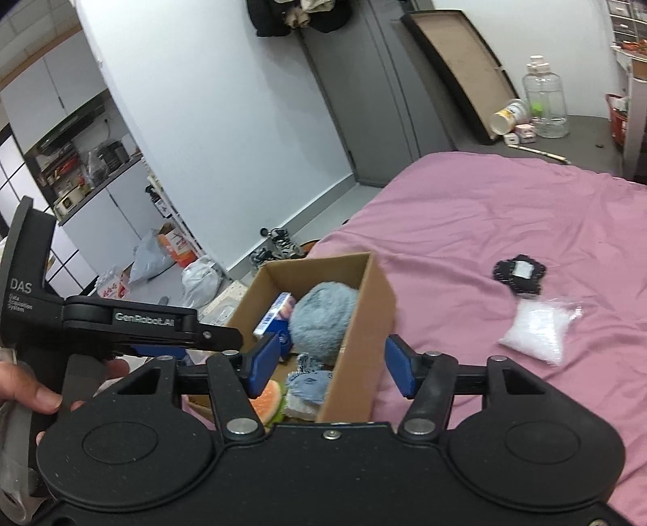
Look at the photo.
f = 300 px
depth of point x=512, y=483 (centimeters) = 3
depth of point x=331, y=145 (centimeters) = 160
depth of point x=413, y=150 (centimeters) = 131
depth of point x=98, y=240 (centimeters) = 187
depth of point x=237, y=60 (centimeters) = 111
